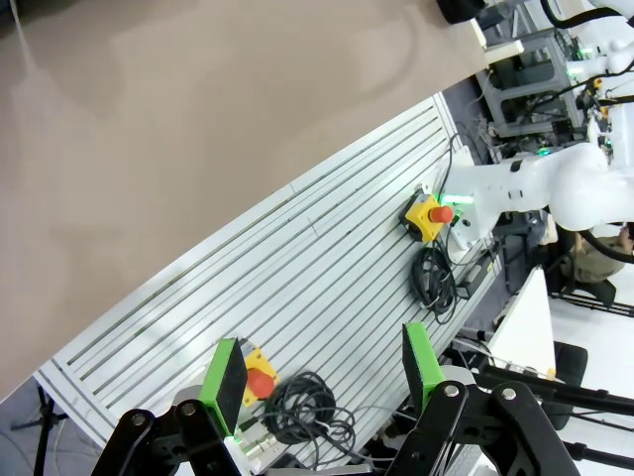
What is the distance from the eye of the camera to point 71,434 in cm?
102.4

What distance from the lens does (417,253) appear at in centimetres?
81.5

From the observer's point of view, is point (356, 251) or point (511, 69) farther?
point (511, 69)

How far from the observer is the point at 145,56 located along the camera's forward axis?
1.127ft

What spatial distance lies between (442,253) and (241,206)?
55.8cm

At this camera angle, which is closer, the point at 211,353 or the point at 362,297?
the point at 211,353

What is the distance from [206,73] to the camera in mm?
390

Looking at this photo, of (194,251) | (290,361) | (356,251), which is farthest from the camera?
(356,251)

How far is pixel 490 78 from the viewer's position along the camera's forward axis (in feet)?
7.00

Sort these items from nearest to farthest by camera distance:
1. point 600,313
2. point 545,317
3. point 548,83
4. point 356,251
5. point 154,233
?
point 154,233
point 356,251
point 545,317
point 548,83
point 600,313

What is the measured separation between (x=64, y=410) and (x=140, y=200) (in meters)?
0.36

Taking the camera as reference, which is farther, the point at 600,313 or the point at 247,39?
the point at 600,313

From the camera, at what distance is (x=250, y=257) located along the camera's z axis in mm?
585

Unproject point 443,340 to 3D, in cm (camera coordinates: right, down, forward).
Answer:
(32.2, 25.1, 87.9)

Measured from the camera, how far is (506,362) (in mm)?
906

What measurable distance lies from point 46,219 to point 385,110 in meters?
0.51

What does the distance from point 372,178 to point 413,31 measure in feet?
1.03

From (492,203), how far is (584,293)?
7.881ft

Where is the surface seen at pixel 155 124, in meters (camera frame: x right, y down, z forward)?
(-0.185, -0.134, 0.360)

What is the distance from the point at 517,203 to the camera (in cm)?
69.2

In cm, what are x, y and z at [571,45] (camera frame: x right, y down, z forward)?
(173.9, -137.6, 176.7)

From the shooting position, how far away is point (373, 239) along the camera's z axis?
0.74m

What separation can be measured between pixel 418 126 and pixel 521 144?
2097mm
